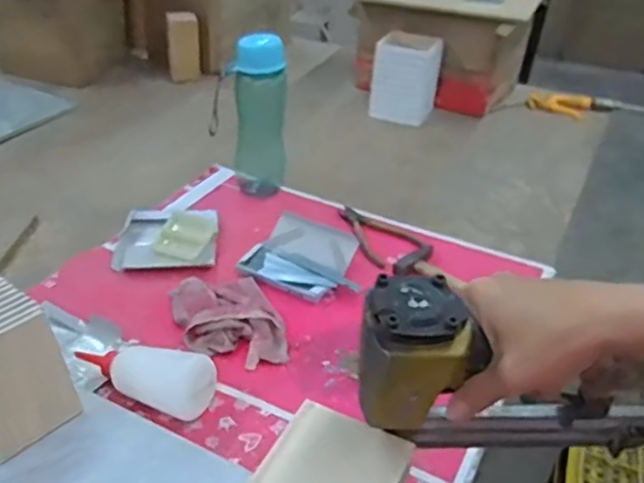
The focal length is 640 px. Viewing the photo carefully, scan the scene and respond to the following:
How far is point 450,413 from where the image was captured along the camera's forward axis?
0.432 meters

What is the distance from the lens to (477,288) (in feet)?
1.367

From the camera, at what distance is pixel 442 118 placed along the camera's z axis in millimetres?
1283

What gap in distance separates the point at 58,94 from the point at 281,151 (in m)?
0.532

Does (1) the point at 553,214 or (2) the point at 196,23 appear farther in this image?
(2) the point at 196,23

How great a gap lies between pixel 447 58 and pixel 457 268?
601mm

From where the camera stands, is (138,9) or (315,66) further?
(315,66)

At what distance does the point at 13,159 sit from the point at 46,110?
158mm

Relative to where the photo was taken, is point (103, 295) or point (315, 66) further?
point (315, 66)

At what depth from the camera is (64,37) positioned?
4.482ft

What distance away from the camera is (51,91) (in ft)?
4.108

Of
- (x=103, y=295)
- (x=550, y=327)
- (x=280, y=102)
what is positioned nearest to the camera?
(x=550, y=327)

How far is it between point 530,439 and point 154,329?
0.445 metres

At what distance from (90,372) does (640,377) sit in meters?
0.527

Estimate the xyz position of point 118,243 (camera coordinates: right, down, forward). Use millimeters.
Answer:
(-285, 3, 890)

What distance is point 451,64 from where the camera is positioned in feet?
4.315

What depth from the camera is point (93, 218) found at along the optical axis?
0.943 meters

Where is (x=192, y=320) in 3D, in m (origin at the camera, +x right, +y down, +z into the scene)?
(-0.150, 0.091, 0.731)

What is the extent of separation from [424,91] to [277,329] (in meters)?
0.762

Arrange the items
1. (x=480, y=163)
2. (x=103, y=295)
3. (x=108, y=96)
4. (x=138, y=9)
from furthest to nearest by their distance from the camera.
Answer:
(x=138, y=9), (x=108, y=96), (x=480, y=163), (x=103, y=295)

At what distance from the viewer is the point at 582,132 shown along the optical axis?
1.330 m

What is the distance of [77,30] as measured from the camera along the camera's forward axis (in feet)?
4.530

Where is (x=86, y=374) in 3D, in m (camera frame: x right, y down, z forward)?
(-0.253, 0.143, 0.676)
